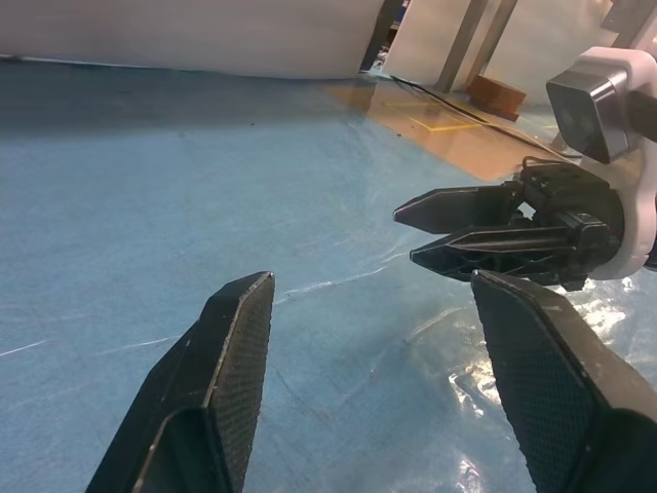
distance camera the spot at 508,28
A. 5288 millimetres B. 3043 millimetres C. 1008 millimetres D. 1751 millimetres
C. 1008 millimetres

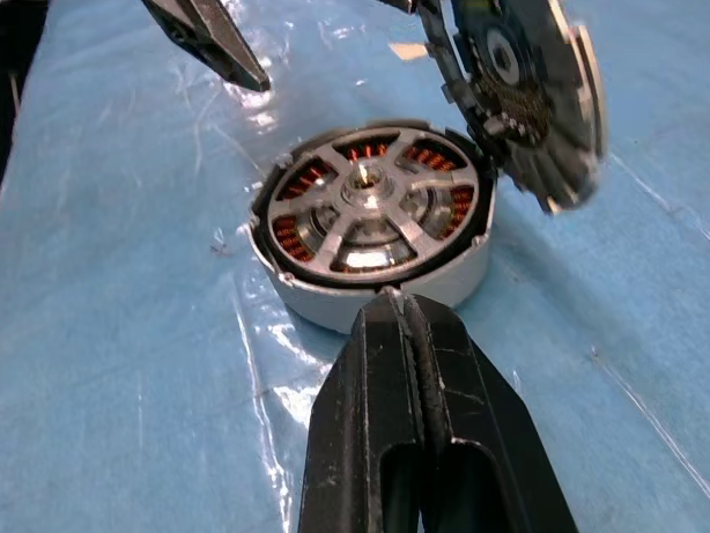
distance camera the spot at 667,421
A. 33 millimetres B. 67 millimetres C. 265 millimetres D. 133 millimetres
D. 133 millimetres

